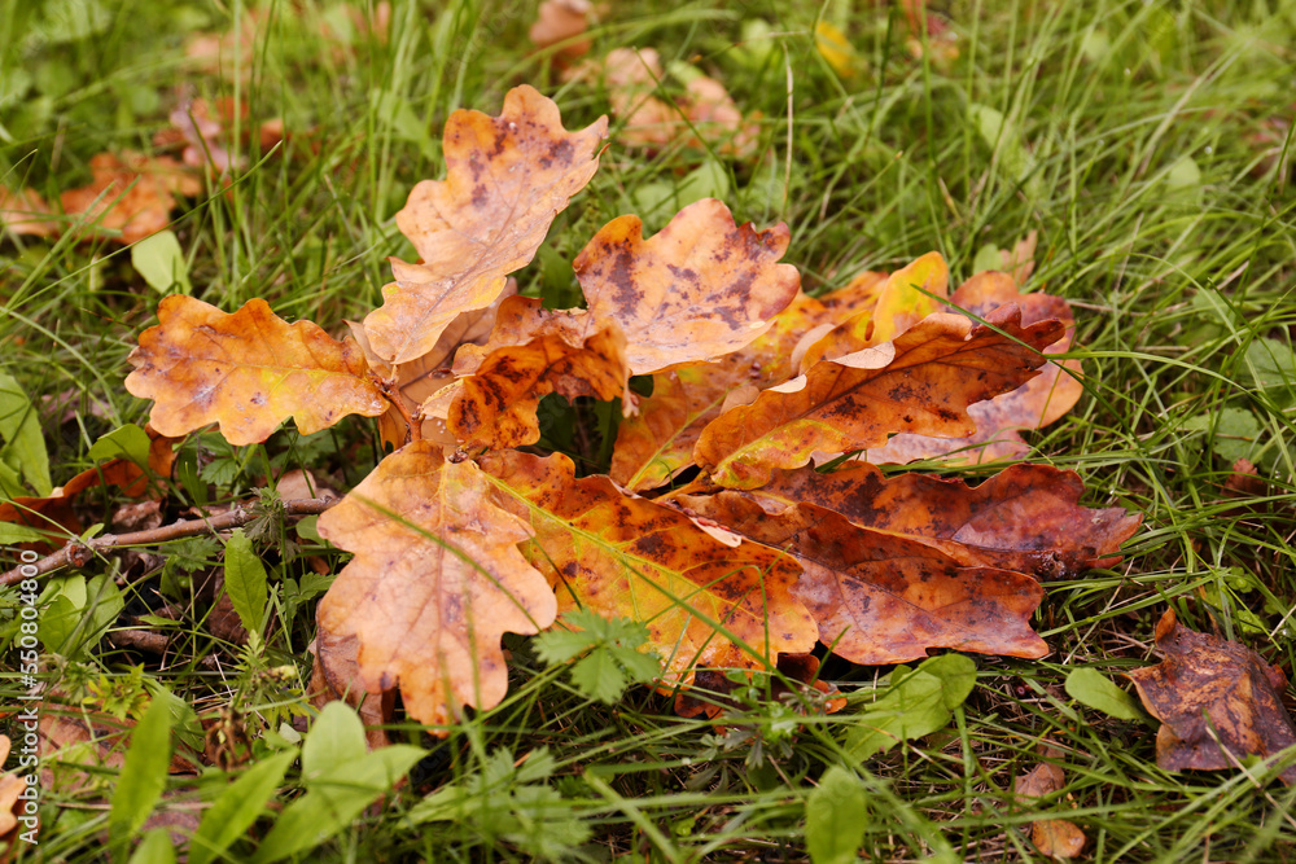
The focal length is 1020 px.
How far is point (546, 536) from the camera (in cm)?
25.3
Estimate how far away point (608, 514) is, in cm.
25.3
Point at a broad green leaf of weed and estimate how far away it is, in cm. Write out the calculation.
Pixel: (141, 772)
Endpoints: (121, 842), (163, 700)
Span in the image = sqrt((163 - 121)**2 + (842 - 700)**2) = 148 px
True span ~ 3.1 cm
Distance = focal length * true span / span in the image = 1020 * 3.1 / 148 = 21.4 cm
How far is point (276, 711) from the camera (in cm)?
24.5
